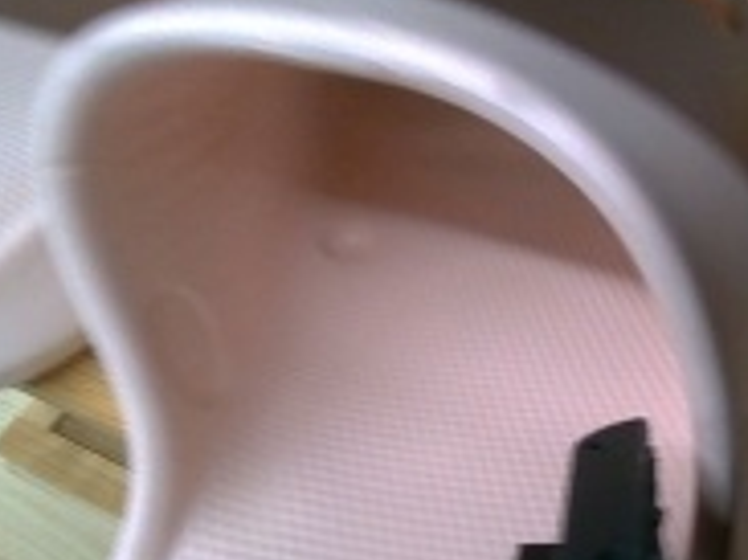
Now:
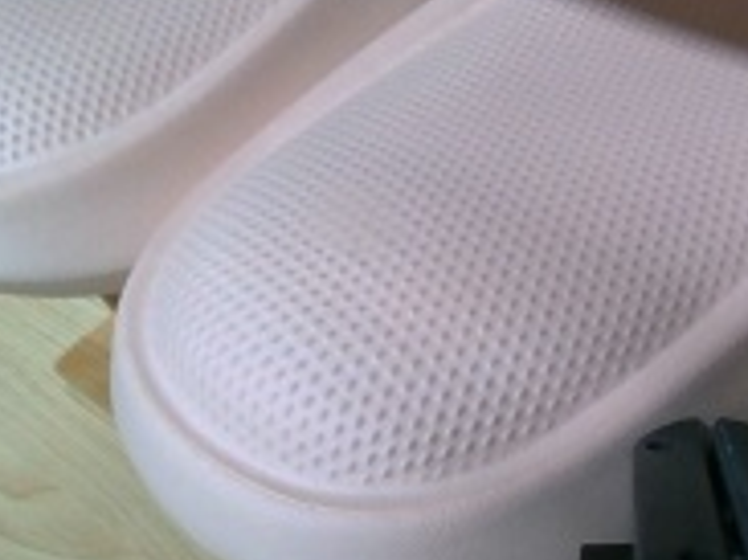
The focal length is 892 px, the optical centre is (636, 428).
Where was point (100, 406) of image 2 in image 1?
[40, 478]
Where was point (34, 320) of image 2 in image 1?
out of view
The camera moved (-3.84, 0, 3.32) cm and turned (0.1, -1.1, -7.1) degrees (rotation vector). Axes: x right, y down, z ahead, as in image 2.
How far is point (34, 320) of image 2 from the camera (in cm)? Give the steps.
Match in image 1: out of view, so can't triangulate
Depth ≈ 41.2 cm
